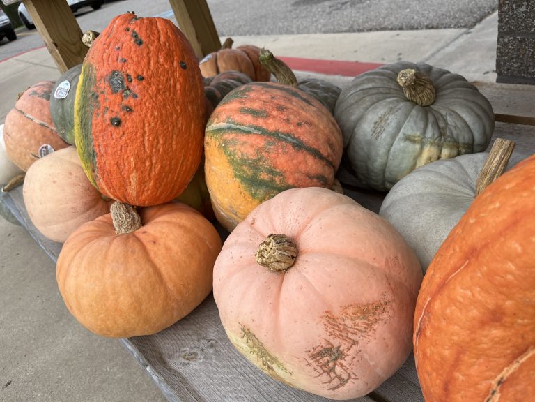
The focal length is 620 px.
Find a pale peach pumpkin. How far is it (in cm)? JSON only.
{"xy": [318, 294], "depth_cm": 75.9}
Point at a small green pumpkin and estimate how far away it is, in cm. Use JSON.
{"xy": [408, 121], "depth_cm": 104.5}
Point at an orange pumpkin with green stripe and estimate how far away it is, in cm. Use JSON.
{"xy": [140, 111], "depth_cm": 94.6}
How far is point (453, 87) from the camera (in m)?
1.106
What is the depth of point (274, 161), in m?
0.955
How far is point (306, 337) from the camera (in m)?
0.751
